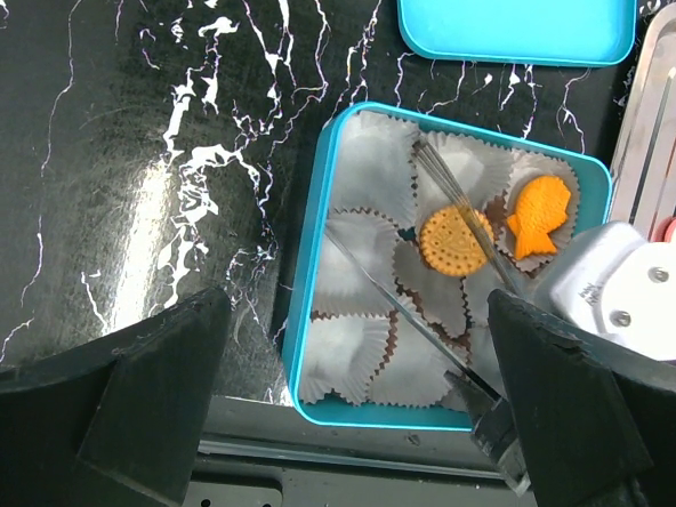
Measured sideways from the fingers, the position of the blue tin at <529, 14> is 11.6 cm right.
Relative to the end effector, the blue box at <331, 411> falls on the left.
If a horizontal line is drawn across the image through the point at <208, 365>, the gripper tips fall above it.
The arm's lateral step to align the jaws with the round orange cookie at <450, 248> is 5.6 cm right.
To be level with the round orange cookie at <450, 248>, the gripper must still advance 10.5 cm.
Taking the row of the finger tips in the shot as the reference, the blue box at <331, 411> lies below it.
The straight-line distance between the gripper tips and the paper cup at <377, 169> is 14.7 cm.
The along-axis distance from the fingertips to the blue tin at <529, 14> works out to 24.7 cm.
